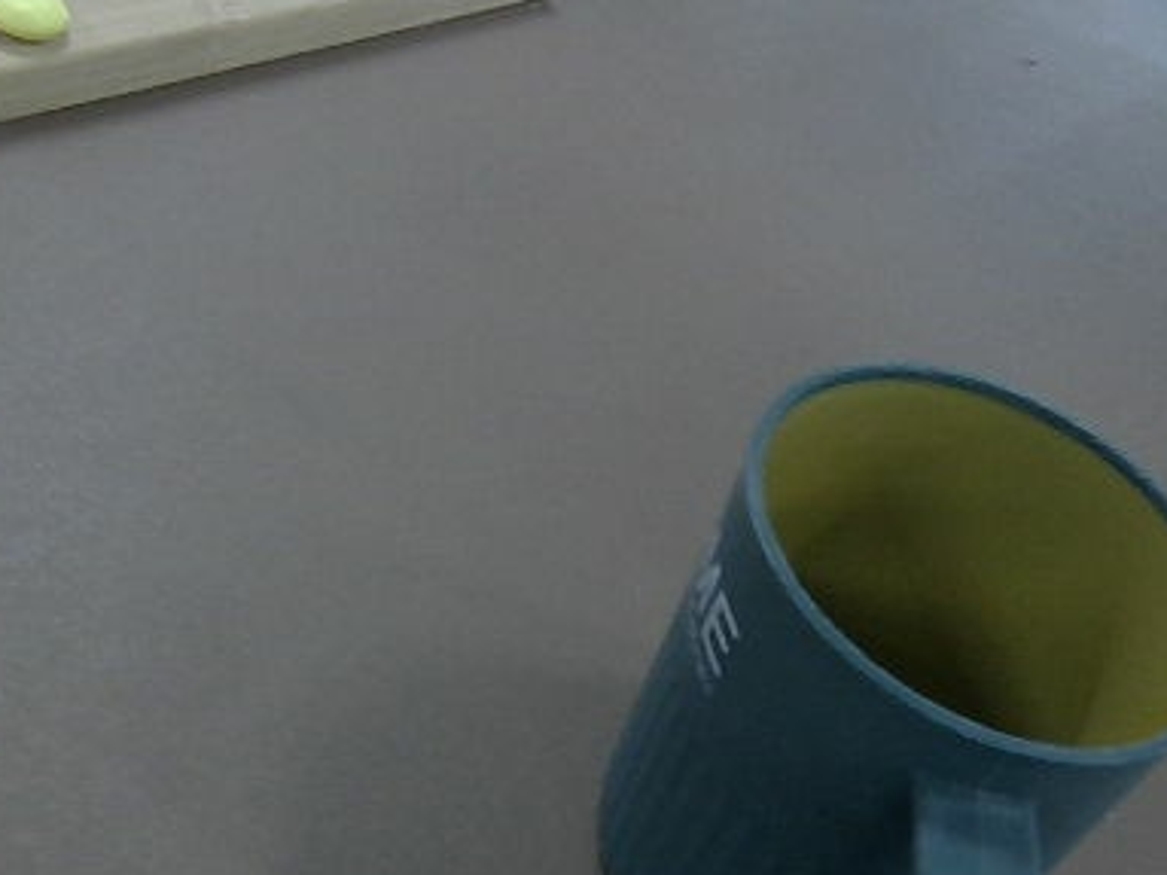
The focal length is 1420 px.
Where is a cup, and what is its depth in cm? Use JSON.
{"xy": [952, 623], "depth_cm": 27.4}
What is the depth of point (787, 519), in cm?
26.0
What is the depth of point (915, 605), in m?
0.28
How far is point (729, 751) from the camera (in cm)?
22.2
